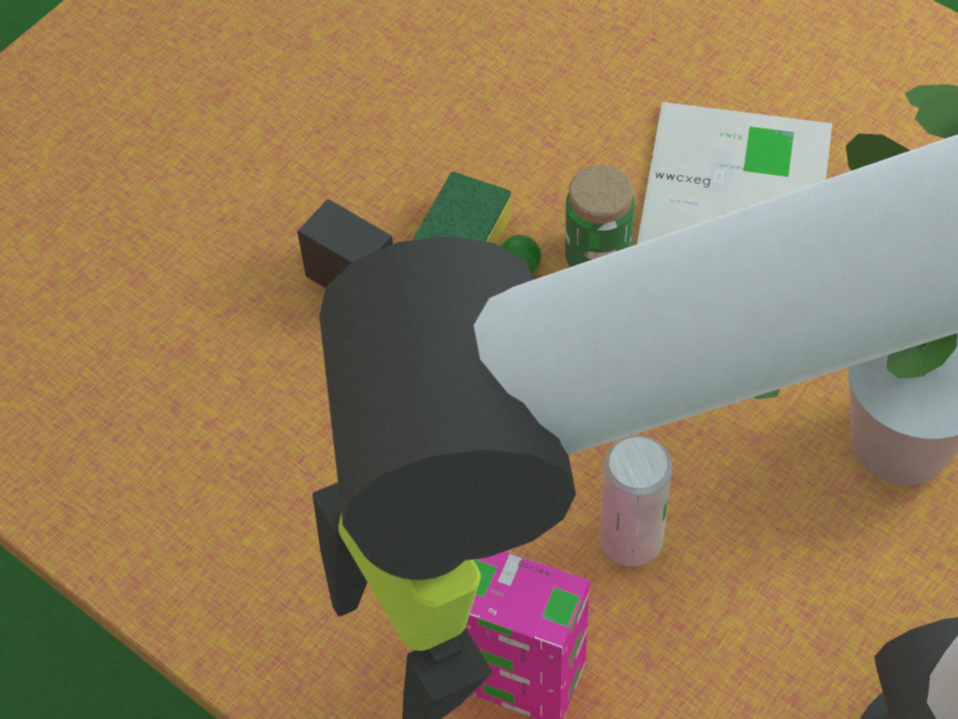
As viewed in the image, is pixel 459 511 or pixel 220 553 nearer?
pixel 459 511

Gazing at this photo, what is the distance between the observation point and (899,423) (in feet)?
4.805

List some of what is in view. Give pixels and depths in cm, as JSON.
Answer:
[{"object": "can", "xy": [634, 500], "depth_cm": 142.3}]

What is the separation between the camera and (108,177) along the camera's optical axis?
1.763 metres

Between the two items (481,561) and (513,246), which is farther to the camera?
(513,246)

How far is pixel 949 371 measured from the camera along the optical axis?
4.886 feet

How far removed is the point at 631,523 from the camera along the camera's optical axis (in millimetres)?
1457

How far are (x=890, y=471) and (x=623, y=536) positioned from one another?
24.1 centimetres

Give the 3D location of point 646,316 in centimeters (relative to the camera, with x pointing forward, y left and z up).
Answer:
(79.9, -7.3, 1.9)

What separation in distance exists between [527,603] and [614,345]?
0.570 meters

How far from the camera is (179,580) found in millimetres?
1531

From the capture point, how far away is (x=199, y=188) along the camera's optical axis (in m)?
1.753

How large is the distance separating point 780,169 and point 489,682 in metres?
0.595

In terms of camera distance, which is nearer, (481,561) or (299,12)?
(481,561)

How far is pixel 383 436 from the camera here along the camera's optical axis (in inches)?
31.76

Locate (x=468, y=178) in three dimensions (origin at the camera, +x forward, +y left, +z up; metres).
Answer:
(1.699, 0.010, 0.168)

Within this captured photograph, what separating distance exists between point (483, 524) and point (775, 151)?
3.204 ft

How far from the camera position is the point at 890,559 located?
1.523 m
